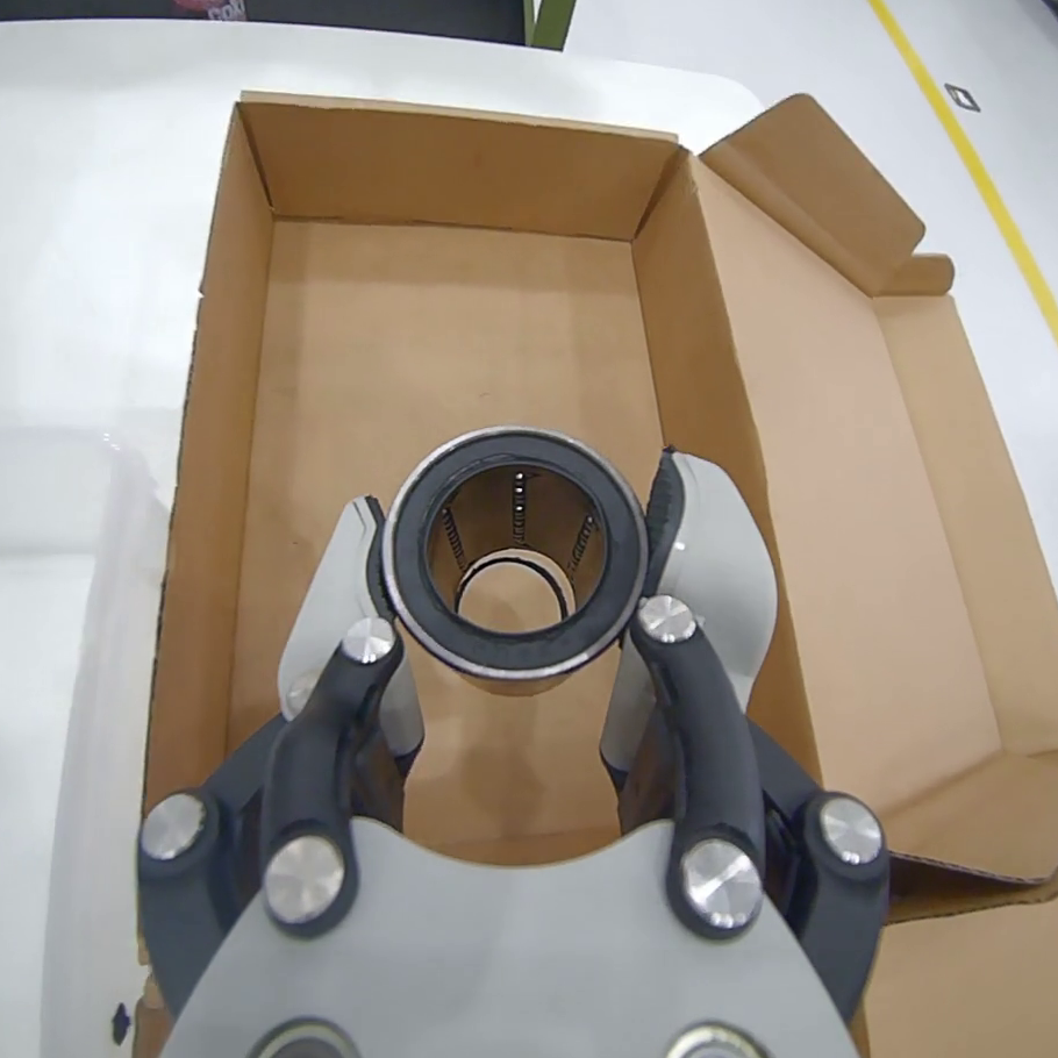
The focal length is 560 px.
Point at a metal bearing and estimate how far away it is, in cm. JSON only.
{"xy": [509, 650], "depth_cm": 10.1}
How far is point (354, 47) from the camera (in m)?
0.350
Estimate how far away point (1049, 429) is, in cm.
126.7
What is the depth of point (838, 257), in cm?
35.2
